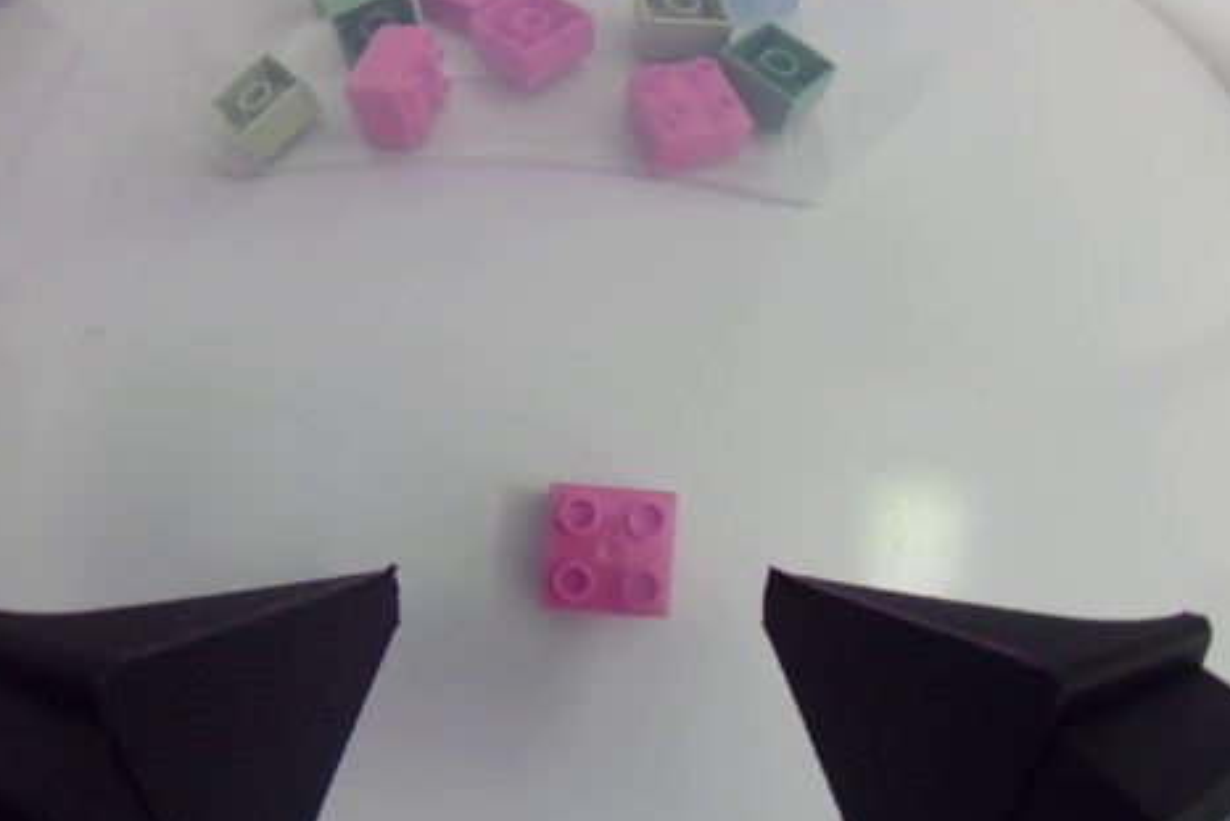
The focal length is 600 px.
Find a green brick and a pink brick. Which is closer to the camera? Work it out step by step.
Green brick: at (779, 69), depth ≈ 17.0 cm
Pink brick: at (608, 524), depth ≈ 14.4 cm
Depths: 14.4 < 17.0
Closer to the camera: pink brick
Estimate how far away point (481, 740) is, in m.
0.150
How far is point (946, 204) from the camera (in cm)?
19.1
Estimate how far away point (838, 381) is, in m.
0.174
